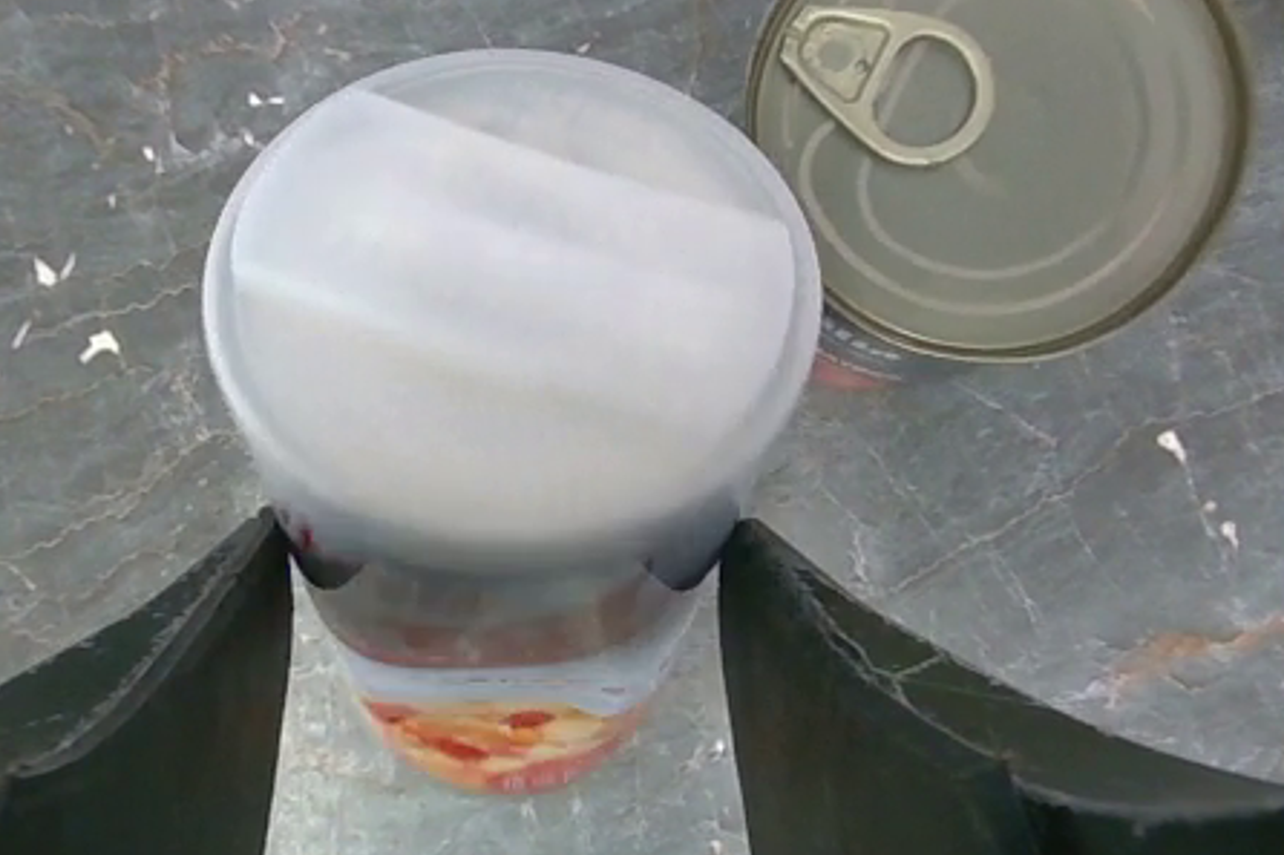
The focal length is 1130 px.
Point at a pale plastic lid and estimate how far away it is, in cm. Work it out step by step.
Position in the image: (511, 297)
Endpoints: (205, 305), (819, 305)
Span in the image = 819 − 205 = 614 px
Physical span ≈ 6.6 cm
Distance = focal length × physical span ÷ span in the image = 1130 × 6.6 ÷ 614 = 12.1 cm
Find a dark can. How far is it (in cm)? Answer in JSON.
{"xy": [997, 96], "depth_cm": 17.0}
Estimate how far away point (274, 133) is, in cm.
29.1
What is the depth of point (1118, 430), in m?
0.267
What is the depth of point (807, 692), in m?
0.102
